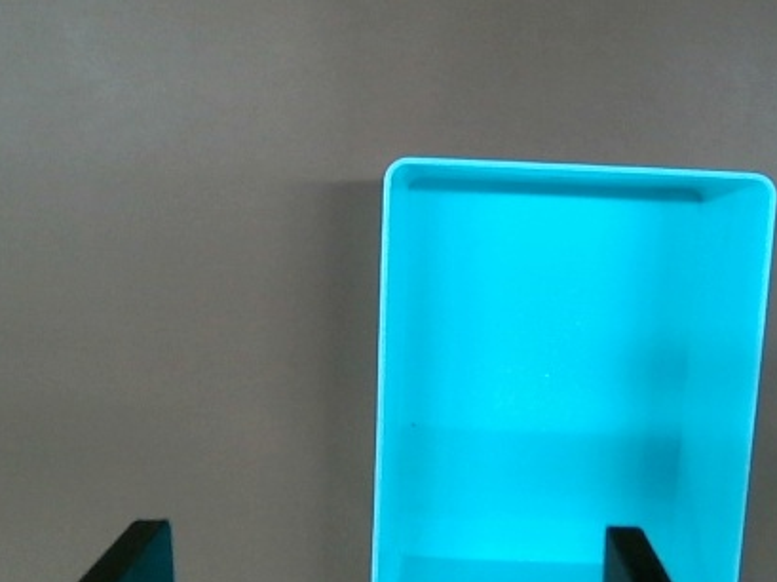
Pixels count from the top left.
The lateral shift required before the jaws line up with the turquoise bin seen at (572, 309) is 4.4 in to the right.
